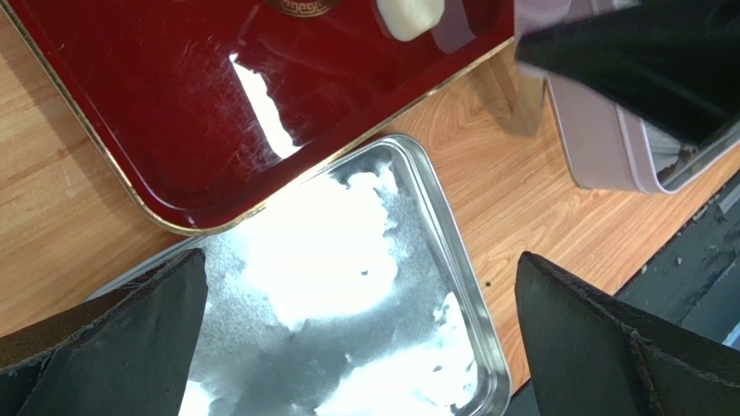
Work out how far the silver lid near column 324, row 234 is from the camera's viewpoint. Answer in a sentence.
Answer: The estimated depth of the silver lid near column 324, row 234 from the camera is 0.27 metres.
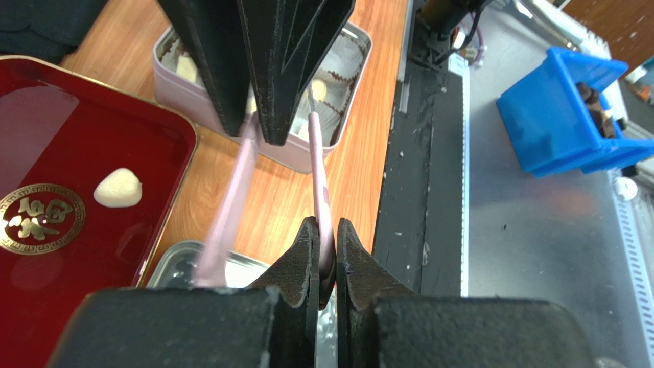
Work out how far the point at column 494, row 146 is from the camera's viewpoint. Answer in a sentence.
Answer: The estimated depth of the point at column 494, row 146 from the camera is 0.50 metres.
